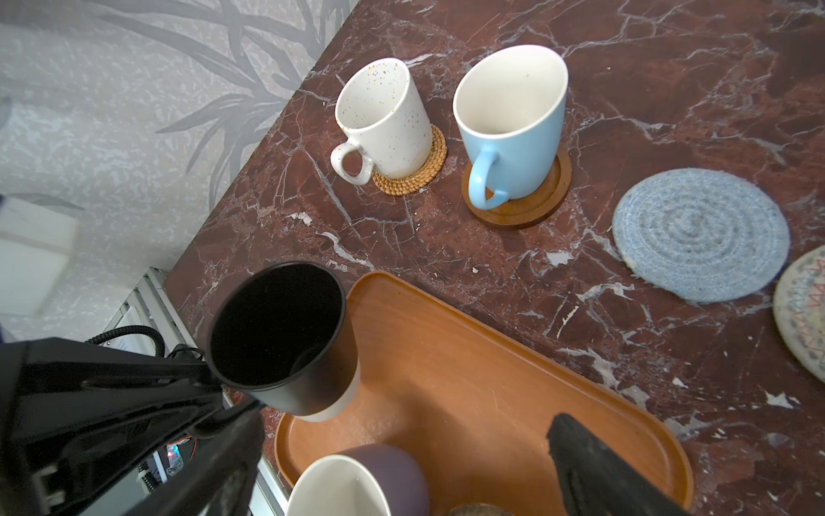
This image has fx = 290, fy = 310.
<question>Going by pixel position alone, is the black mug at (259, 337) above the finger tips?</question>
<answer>Yep.</answer>
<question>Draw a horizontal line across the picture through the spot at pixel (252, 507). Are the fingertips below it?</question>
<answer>Nope.</answer>
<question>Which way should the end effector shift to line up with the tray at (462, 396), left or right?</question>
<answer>Right, no doubt.</answer>
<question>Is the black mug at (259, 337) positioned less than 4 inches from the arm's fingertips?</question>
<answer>nope</answer>
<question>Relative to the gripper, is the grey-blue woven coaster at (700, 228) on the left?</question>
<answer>nope</answer>
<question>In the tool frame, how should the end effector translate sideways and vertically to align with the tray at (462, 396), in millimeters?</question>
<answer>The in-plane displacement from the gripper axis to the tray at (462, 396) amounts to 58 millimeters right and 136 millimeters down.</answer>
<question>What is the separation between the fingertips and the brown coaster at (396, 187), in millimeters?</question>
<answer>roughly 313 millimeters</answer>
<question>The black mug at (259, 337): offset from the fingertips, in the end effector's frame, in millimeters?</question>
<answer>Move the gripper 105 millimeters left, 61 millimeters down and 112 millimeters forward.</answer>
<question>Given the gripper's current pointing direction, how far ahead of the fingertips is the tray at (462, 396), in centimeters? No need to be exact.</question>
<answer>12 centimeters in the pointing direction.</answer>
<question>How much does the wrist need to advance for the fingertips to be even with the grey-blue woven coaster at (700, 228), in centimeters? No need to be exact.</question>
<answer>Around 15 centimeters forward.</answer>
